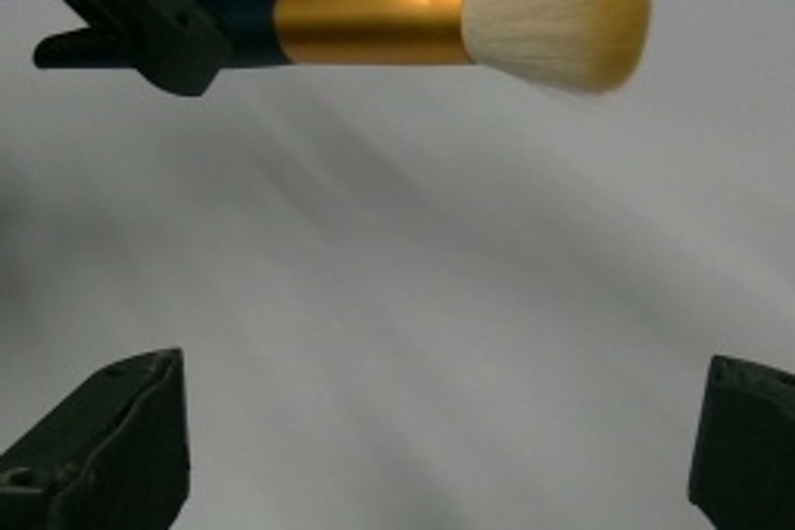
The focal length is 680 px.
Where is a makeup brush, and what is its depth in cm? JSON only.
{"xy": [547, 20], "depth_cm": 12.7}
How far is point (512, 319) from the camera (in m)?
0.216
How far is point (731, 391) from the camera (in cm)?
8.8
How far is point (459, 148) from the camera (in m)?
0.273
